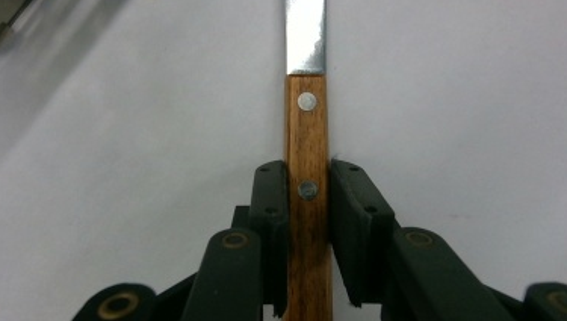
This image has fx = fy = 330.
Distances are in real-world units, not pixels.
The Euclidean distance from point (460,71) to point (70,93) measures 13.5 cm.
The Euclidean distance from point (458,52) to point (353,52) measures 3.7 cm.
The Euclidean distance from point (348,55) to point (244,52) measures 3.6 cm.
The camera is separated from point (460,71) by 11.3 cm.
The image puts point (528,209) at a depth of 11.3 cm.
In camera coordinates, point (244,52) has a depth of 11.3 cm.
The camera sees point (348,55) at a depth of 11.3 cm.
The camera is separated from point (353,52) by 11.3 cm.
